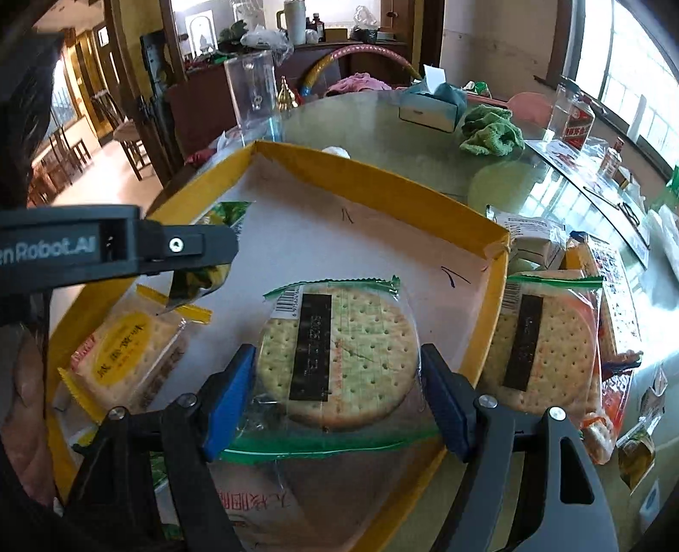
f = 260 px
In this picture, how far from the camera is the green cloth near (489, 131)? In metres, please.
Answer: 0.275
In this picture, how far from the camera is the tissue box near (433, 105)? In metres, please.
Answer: 0.297
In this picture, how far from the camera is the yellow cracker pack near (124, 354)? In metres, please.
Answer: 0.109
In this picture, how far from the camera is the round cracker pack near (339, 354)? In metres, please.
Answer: 0.107
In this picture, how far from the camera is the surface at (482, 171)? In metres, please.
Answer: 0.267
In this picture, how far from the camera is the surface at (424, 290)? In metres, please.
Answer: 0.166
